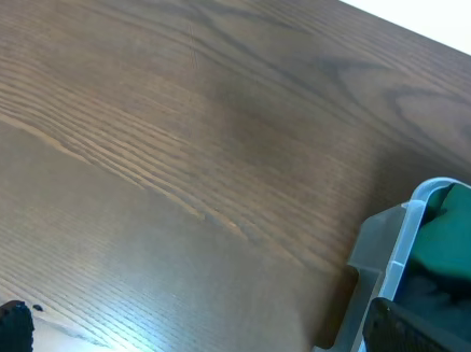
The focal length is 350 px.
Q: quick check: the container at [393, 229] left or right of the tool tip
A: right
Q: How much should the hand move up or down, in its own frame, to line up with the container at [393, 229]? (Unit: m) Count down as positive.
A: 0.097
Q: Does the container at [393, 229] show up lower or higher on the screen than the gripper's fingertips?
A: higher
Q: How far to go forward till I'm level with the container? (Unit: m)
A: 0.203
